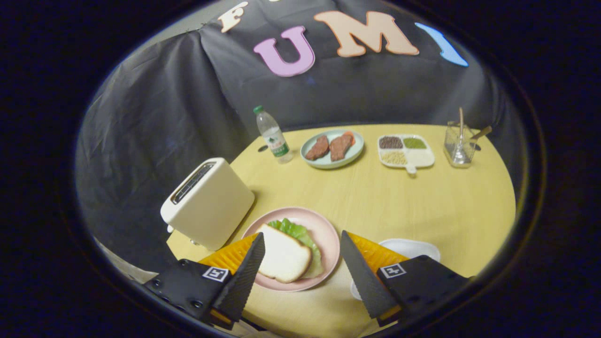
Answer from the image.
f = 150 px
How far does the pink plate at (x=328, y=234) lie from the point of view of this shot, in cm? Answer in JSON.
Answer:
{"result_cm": 26}
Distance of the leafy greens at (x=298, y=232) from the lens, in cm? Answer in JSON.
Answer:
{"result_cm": 28}
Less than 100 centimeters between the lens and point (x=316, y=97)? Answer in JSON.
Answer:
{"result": true}
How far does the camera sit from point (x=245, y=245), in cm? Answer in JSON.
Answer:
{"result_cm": 11}
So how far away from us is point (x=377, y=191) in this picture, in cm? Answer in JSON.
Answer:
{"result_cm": 32}
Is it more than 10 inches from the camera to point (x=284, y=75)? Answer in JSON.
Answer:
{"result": true}
